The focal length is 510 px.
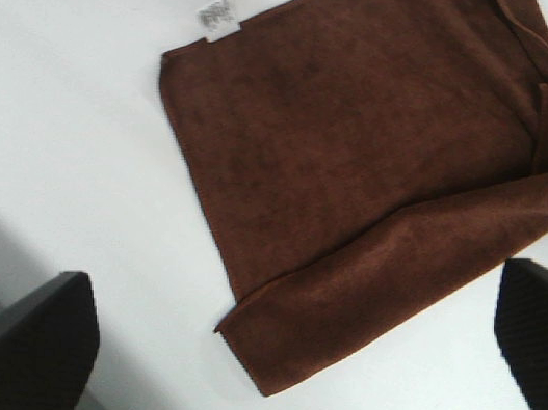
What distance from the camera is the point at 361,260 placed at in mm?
366

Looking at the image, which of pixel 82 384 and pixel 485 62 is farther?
pixel 485 62

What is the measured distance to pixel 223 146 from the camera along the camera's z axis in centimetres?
37.4

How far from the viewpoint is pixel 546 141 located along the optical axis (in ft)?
1.17

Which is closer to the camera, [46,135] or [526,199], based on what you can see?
[526,199]

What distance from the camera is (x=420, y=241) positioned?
362 mm

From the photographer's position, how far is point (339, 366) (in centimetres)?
37.5

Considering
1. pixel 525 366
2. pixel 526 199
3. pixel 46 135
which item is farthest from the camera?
pixel 46 135

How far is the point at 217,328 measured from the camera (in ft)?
1.22

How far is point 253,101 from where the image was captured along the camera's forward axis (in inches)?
14.62

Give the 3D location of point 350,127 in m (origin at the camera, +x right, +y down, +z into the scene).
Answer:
(0.056, -0.057, 0.369)

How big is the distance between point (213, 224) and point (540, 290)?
0.29m

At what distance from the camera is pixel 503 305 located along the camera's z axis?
0.391ft

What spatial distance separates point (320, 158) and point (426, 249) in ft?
0.33

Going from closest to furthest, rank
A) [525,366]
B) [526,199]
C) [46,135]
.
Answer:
[525,366]
[526,199]
[46,135]

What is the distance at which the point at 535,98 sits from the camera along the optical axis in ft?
1.17

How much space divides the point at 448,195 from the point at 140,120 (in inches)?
9.06

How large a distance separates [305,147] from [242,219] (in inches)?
2.72

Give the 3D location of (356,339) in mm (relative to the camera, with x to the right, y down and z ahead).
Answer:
(58, 95, 368)

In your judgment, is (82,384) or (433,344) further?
(433,344)

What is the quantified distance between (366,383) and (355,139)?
0.17 metres

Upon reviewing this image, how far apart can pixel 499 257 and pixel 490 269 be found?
0.41 inches

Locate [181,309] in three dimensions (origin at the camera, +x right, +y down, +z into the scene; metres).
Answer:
(-0.066, 0.075, 0.381)
